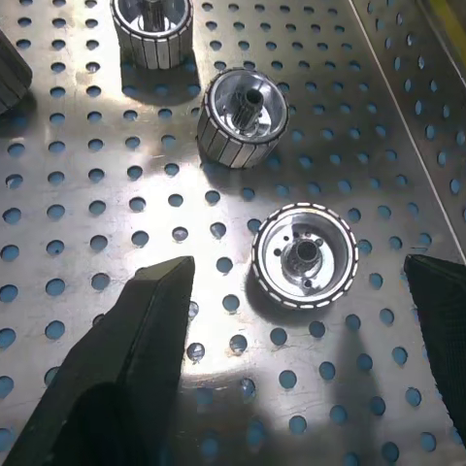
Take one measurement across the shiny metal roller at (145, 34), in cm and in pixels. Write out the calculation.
Physical span ≈ 3.2 cm
Edges: (117, 34), (191, 34)
Span in pixels = 191 − 117 = 74 px
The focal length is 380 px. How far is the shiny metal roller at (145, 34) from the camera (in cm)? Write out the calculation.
Distance from the camera = focal length × physical span / span in pixels = 380 × 3.2 / 74 = 16.4 cm
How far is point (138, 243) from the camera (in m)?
0.14
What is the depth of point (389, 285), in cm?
15.0
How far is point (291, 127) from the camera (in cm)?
17.8
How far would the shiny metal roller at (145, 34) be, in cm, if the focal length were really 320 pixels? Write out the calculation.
Distance from the camera = focal length × physical span / span in pixels = 320 × 3.2 / 74 = 13.8 cm
